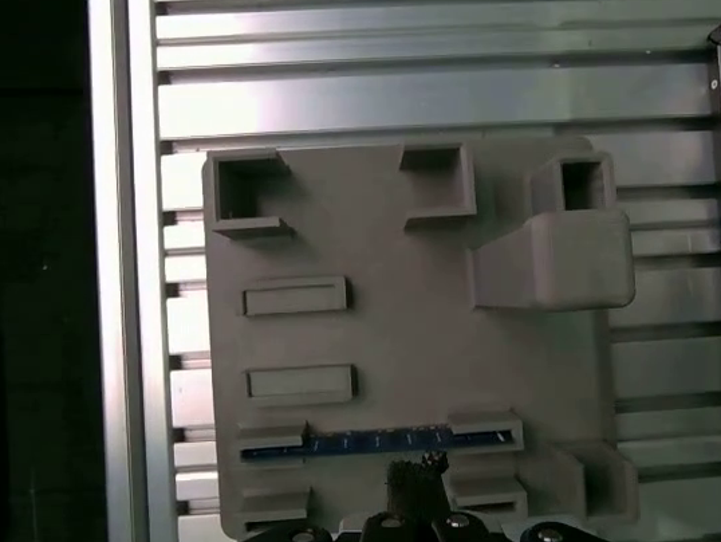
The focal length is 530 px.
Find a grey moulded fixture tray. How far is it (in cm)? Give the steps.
Location: (387, 282)
Edges: (213, 345), (606, 328)
Size in the image = sqrt((606 - 213)**2 + (345 - 328)**2) = 393 px
Real size ~ 21.5 cm
Depth = focal length * real size / size in the image = 530 * 21.5 / 393 = 29.0 cm
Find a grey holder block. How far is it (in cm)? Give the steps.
Location: (568, 259)
Edges: (548, 212), (554, 310)
Size in the image = sqrt((554 - 548)**2 + (310 - 212)**2) = 98 px
Real size ~ 2.8 cm
Depth = focal length * real size / size in the image = 530 * 2.8 / 98 = 15.1 cm
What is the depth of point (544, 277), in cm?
15.3
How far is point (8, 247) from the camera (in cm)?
108.7
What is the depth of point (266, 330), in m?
0.285
